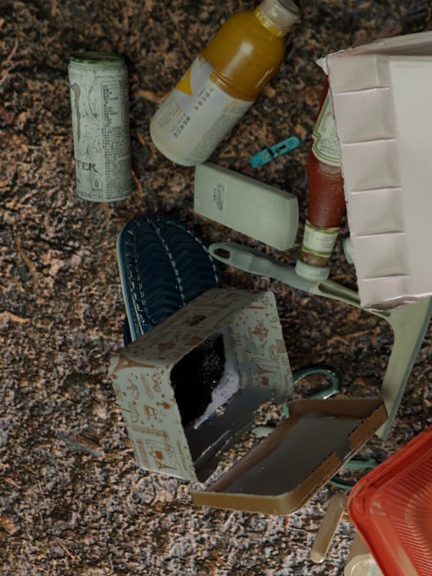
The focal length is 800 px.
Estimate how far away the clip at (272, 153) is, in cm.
80.1
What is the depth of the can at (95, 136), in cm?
82.5
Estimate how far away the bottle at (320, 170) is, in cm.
76.4
